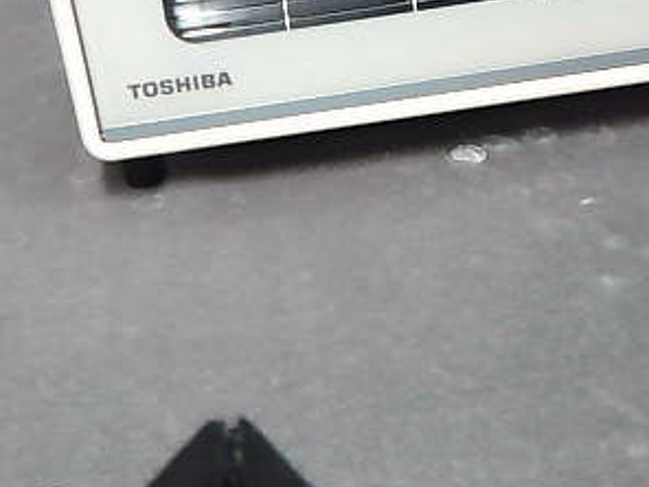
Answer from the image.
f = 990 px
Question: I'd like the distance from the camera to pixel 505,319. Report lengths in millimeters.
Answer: approx. 336 millimeters

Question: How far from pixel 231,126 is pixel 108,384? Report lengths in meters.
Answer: approx. 0.129 meters

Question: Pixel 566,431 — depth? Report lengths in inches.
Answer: approx. 11.5 inches

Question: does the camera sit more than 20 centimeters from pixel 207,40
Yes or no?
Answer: yes

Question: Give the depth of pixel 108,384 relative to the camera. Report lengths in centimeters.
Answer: approx. 31.9 centimeters

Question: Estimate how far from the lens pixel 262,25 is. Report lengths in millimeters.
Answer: approx. 383 millimeters

